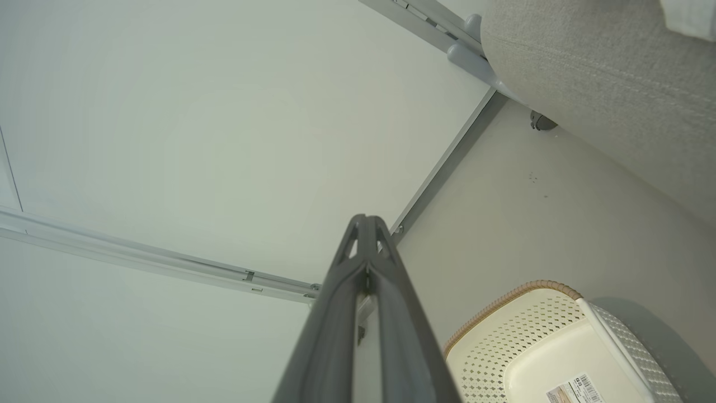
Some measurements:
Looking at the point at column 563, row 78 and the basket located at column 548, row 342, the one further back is the basket located at column 548, row 342.
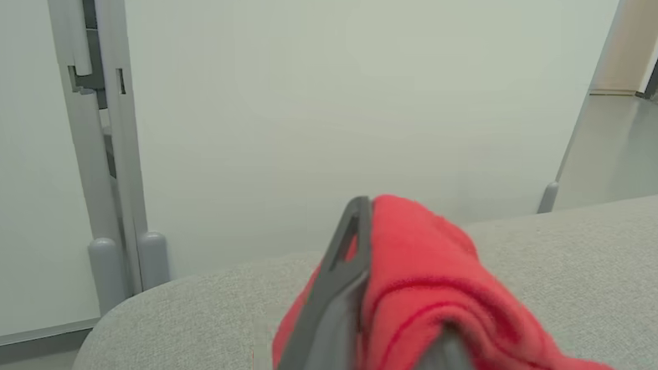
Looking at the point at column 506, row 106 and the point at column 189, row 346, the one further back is the point at column 506, row 106.
